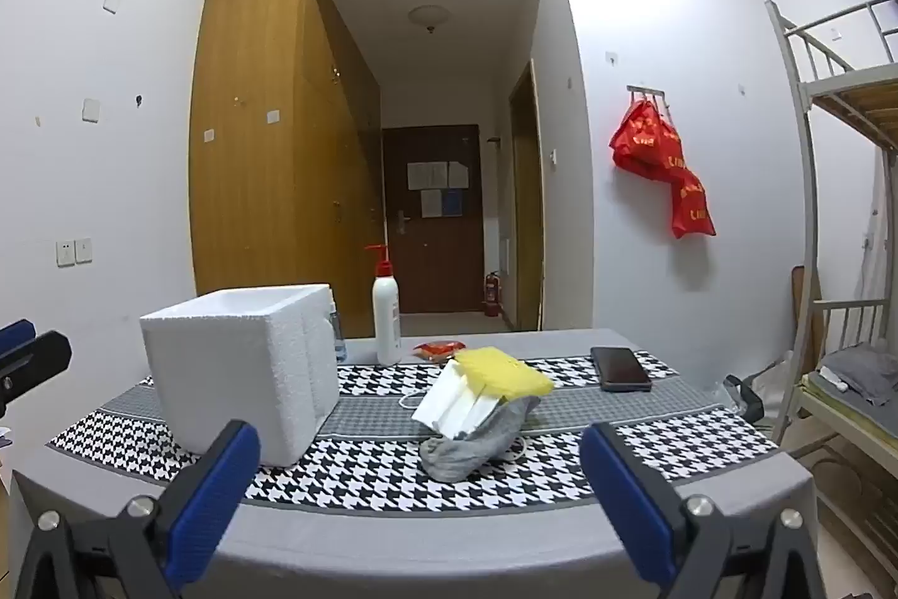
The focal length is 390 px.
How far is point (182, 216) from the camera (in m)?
1.584
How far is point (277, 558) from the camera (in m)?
0.238
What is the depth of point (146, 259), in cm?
133.9
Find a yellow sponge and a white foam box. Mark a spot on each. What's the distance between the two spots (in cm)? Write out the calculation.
Yellow sponge: at (489, 368), depth ≈ 44.3 cm
White foam box: at (248, 354), depth ≈ 33.2 cm
Offset across the image ≈ 24.1 cm
Depth offset = 44.3 − 33.2 = 11.1 cm
Total distance = √(offset across the image² + depth offset²) = √(24.1² + 11.1²) = 26.5 cm
